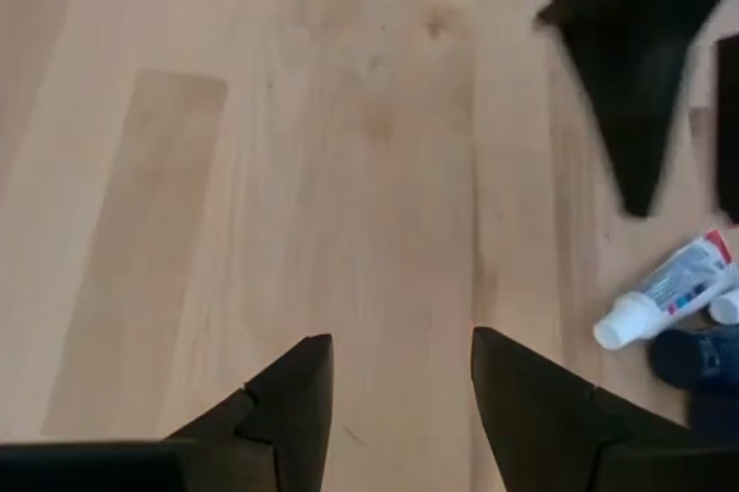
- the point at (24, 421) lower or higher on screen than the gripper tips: lower
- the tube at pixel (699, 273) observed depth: 9.4in
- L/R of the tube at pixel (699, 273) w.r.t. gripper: right
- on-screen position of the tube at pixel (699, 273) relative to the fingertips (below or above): above
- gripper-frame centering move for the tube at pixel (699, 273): right 6.6in and down 1.2in
